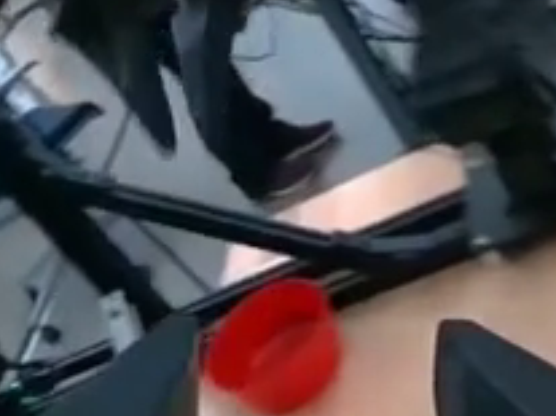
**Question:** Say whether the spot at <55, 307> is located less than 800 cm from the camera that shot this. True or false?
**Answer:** True

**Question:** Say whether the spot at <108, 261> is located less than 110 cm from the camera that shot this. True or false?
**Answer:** True

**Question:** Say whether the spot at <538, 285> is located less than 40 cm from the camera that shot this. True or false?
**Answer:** False

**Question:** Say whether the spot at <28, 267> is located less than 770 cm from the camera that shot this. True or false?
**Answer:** True

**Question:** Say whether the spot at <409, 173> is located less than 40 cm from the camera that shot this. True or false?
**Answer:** False

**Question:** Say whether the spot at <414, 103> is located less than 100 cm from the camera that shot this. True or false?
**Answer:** True

